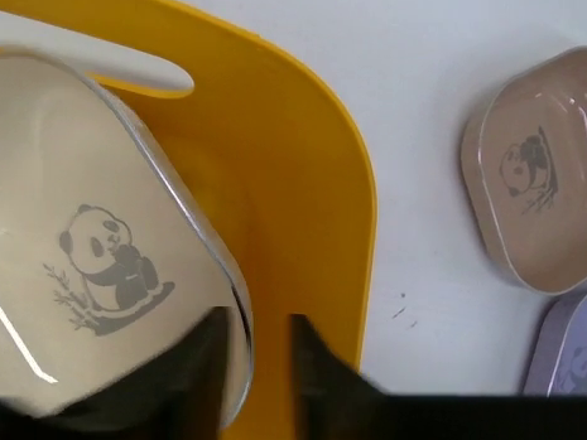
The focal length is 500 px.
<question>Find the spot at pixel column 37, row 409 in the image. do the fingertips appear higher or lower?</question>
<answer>Higher</answer>
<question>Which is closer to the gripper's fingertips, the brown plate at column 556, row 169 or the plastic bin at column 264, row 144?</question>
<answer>The plastic bin</answer>
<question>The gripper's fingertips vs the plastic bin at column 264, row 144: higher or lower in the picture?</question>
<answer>Lower</answer>
